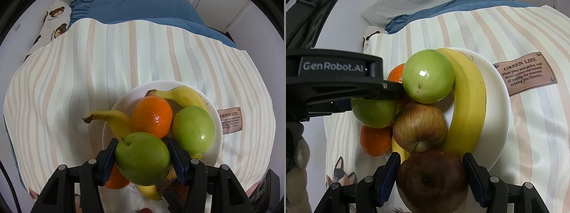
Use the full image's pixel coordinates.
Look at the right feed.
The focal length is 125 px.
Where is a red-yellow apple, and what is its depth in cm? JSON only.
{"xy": [420, 126], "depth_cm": 11.8}
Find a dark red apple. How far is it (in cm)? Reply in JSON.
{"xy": [432, 184], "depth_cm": 8.2}
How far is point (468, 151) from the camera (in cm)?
12.5
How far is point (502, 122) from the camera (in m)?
0.105
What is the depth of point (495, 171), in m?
0.106
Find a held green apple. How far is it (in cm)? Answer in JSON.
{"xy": [373, 112], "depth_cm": 11.2}
